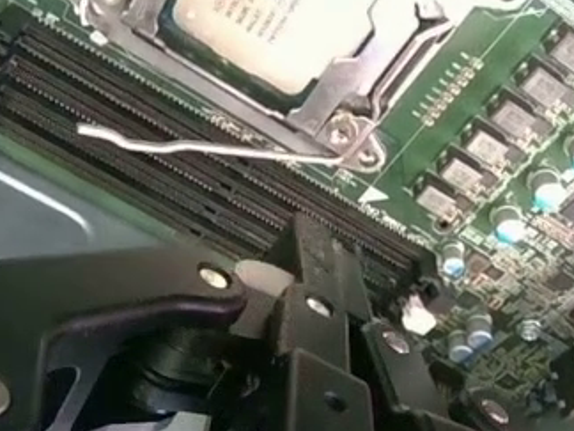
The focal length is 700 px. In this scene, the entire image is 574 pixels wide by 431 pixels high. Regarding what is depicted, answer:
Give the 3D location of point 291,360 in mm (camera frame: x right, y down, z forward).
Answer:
(1, 20, 95)

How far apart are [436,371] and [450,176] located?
0.087 meters

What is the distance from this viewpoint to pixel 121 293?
0.094 m

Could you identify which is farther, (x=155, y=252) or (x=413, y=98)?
(x=413, y=98)

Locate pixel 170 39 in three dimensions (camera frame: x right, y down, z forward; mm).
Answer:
(-30, -45, 186)

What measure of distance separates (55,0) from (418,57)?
0.096 metres

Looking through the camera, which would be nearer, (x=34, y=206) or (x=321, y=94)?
(x=321, y=94)

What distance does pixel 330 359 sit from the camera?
105 mm

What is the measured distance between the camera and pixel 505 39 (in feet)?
0.601

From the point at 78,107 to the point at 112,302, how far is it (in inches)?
4.93

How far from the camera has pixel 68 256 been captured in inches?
3.78

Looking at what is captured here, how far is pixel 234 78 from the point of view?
0.631 feet

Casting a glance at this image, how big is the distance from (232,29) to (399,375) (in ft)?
0.340

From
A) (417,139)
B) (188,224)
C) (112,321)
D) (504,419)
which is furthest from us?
(188,224)

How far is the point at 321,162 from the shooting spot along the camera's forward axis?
0.205 meters

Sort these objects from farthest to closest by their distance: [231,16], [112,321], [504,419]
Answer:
[231,16] > [504,419] > [112,321]

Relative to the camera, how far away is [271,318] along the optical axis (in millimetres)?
118

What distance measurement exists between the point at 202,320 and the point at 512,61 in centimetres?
12.1

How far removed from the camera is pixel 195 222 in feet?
0.736

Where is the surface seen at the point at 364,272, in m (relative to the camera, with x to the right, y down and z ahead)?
(0.025, 0.018, 0.225)

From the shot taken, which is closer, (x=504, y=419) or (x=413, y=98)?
(x=504, y=419)

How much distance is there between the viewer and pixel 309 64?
0.605 feet

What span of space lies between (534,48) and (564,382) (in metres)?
0.115
